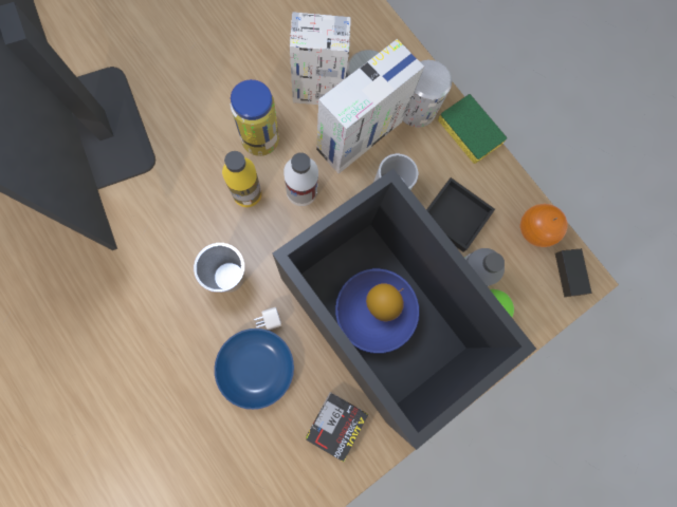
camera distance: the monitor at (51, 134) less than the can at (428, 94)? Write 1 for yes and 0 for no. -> 1
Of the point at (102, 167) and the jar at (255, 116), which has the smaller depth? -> Between the point at (102, 167) and the jar at (255, 116), the one that comes first in depth is the jar at (255, 116).
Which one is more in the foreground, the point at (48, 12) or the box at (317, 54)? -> Of the point at (48, 12) and the box at (317, 54), the camera is closer to the box at (317, 54).
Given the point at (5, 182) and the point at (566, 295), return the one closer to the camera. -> Of the point at (5, 182) and the point at (566, 295), the one in front from the camera's view is the point at (5, 182).
